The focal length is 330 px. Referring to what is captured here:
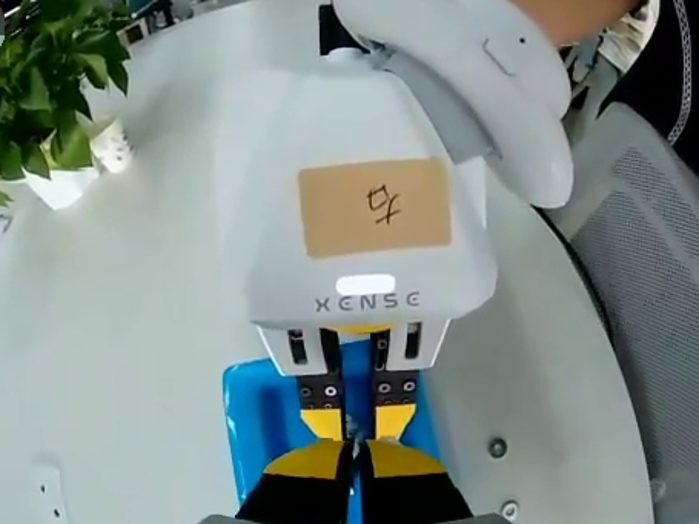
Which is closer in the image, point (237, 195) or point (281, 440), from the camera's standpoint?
point (237, 195)

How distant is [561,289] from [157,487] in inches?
15.90

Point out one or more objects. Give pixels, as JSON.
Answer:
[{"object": "mesh office chair", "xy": [684, 323]}]

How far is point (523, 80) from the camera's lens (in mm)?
43

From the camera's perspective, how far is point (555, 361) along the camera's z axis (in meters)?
0.228

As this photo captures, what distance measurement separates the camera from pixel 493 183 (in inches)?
13.34

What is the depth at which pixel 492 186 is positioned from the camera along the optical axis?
33.6 cm

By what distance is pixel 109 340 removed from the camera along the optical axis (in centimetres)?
25.2

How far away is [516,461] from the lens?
0.188 meters

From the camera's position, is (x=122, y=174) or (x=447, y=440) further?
(x=122, y=174)

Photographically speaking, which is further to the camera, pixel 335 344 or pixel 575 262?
pixel 575 262

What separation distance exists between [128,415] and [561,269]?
17.05 inches

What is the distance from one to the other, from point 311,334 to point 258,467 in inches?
4.69

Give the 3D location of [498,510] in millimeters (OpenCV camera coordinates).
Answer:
(112, 181, 168)

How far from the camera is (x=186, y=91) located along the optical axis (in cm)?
51.7

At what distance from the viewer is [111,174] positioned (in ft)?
1.298

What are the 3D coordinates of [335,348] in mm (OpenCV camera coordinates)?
(-7, 41, 150)

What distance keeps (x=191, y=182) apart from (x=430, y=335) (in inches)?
13.61
